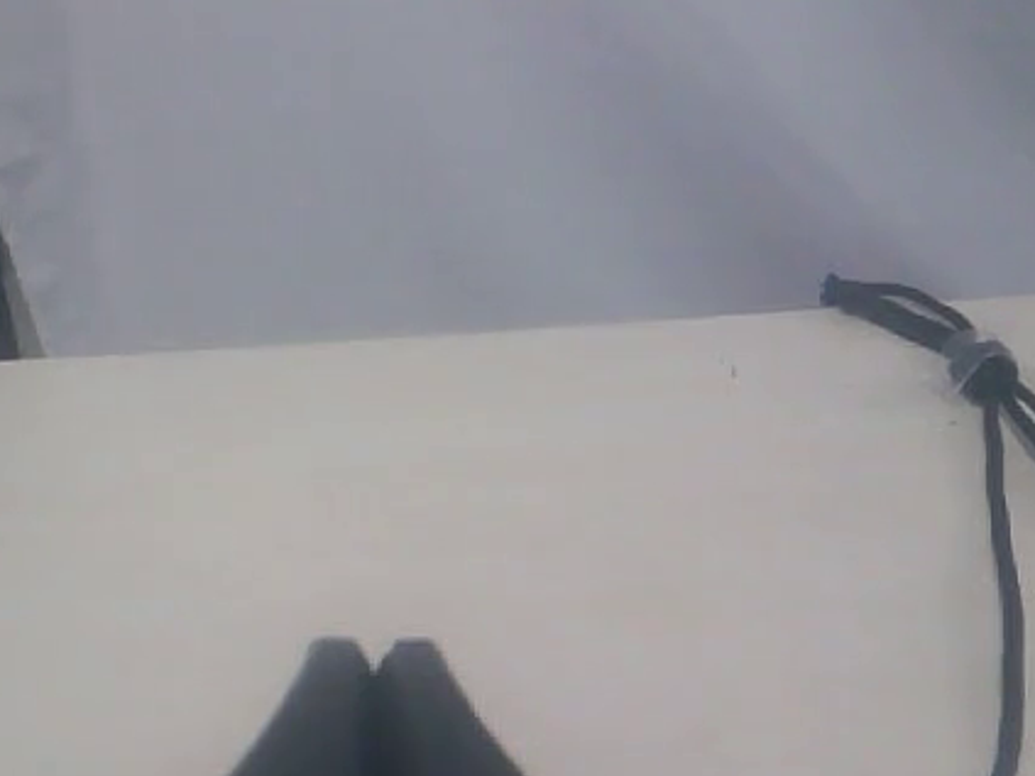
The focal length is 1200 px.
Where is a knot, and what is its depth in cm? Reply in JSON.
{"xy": [984, 370], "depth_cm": 54.0}
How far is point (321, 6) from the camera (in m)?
0.70
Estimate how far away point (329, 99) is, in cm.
72.6
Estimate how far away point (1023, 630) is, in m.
0.43
